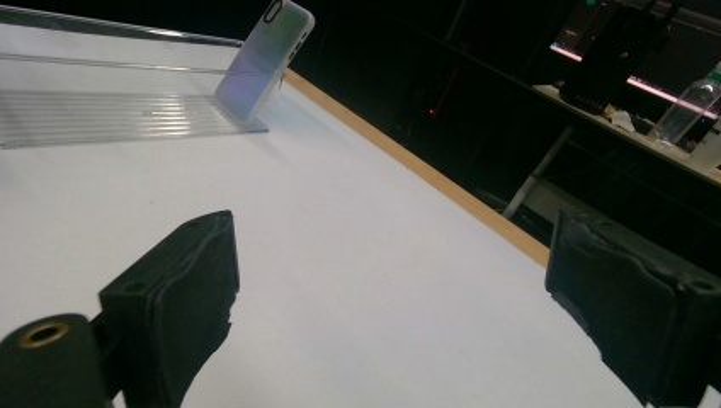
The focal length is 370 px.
Query: Nearer to camera: point <480, 116>, or point <662, 60>?
Result: Depth-wise, of point <480, 116> and point <662, 60>, the nearer is point <662, 60>.
Query: How far into the scene is point <470, 22>, counting from the camera, in metres?
Result: Seen from the camera, point <470, 22> lies at a depth of 1.891 metres.
Query: Tell me how far into the scene point <72, 102> sits, measured from the camera. Give it in metres.
Result: Judging by eye, point <72, 102> is 0.355 metres from the camera.
Query: Determine whether point <493, 228> is positioned at a distance of less than 1 metre from the camera.
Result: yes
